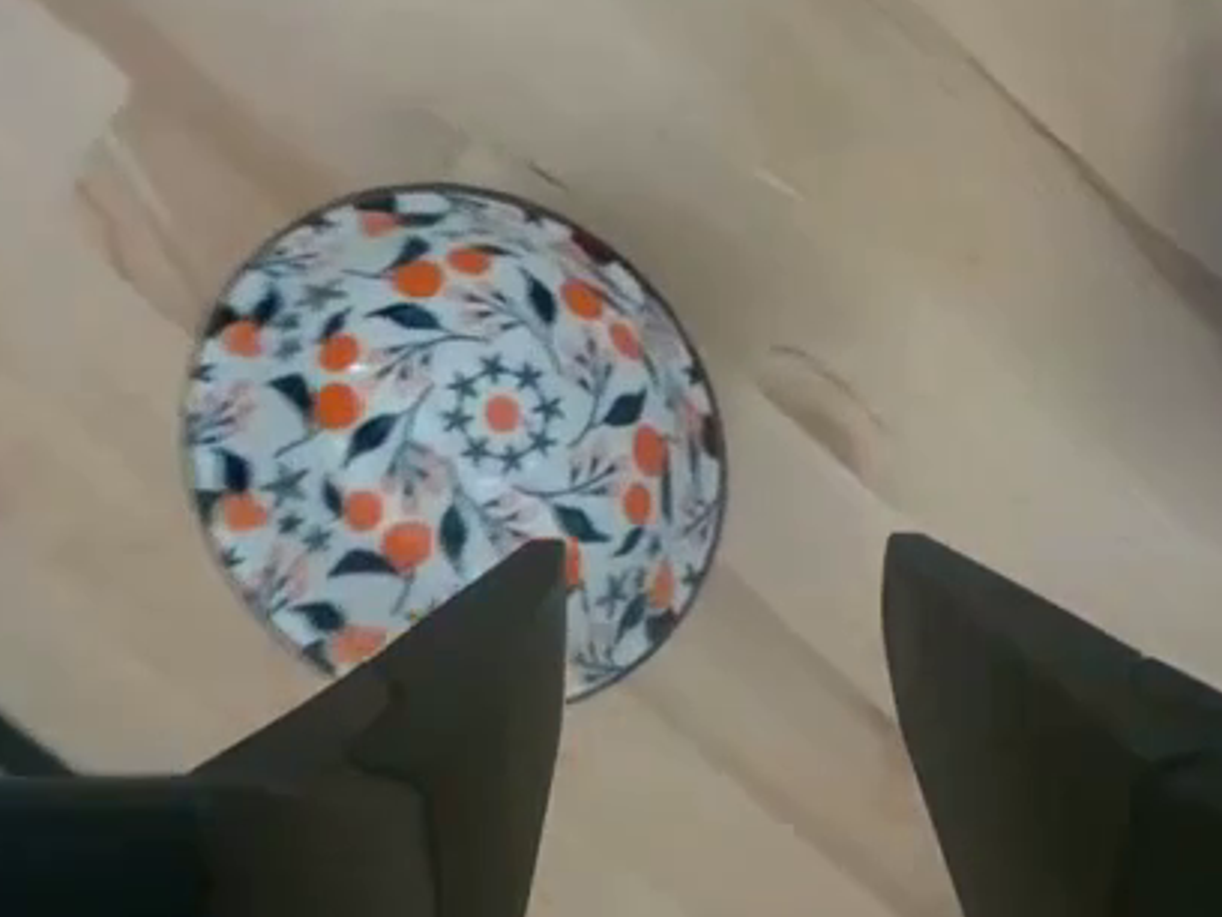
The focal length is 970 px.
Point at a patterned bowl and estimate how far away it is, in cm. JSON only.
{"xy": [456, 436], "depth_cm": 25.1}
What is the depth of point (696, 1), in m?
0.23
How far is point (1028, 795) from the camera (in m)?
0.07
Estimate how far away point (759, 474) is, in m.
0.26
